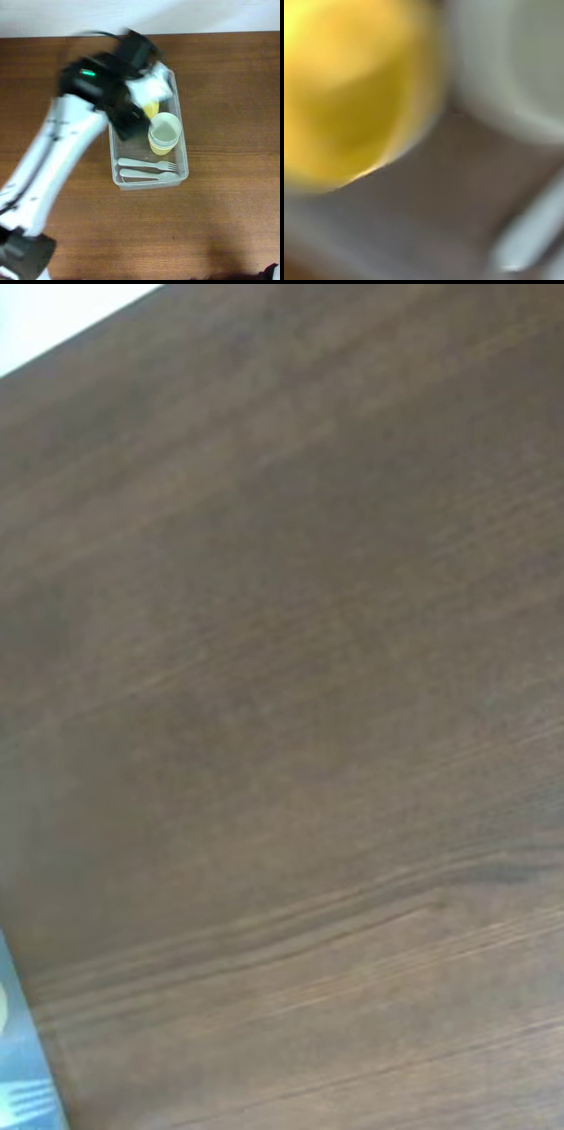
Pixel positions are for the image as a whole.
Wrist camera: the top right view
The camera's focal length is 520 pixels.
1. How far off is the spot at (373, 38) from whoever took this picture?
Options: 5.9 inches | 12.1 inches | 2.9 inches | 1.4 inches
12.1 inches
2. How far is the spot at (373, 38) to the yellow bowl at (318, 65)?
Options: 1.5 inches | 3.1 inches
1.5 inches
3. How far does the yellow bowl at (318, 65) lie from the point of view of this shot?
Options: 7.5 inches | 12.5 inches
12.5 inches
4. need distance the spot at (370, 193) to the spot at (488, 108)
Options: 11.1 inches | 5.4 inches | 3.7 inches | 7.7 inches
3.7 inches
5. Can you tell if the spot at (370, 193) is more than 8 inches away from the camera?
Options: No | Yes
Yes
